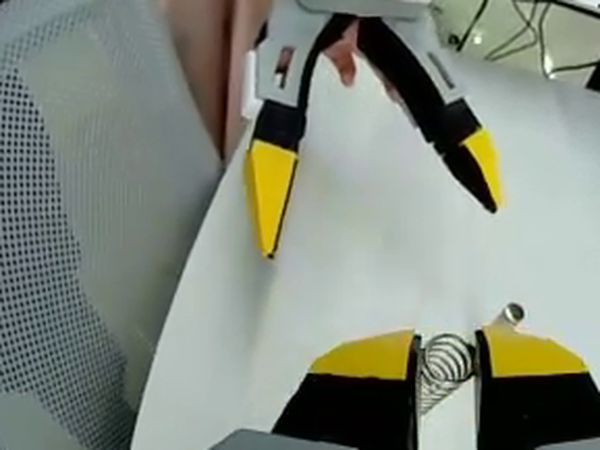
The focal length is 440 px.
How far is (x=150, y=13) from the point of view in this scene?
0.802 feet

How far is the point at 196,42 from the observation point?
671 millimetres

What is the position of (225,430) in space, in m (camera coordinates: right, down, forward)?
(-0.047, 0.110, 0.219)

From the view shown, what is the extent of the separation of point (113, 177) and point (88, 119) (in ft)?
0.120

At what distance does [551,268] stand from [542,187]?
0.313 ft

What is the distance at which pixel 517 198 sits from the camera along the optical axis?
0.344 metres

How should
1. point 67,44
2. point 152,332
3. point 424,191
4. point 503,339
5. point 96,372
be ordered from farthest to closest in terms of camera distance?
point 424,191, point 152,332, point 96,372, point 67,44, point 503,339

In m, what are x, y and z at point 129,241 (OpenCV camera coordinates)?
(-0.105, 0.014, 0.256)

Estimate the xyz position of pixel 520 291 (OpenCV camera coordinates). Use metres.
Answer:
(0.152, 0.052, 0.284)

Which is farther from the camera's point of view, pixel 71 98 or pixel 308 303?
pixel 308 303

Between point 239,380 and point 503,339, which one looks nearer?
point 503,339

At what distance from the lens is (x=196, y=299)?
0.267m

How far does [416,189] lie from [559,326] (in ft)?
0.507

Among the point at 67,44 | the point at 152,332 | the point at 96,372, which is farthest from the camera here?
the point at 152,332

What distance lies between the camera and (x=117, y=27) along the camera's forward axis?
225mm

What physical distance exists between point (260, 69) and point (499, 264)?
0.217 meters

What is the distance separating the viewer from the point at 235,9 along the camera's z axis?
669 mm

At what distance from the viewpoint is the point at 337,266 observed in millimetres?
291

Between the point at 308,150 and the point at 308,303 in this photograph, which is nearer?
the point at 308,303

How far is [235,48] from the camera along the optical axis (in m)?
0.701

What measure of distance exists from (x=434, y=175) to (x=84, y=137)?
0.886 feet

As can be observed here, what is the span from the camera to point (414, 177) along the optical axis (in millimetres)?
351
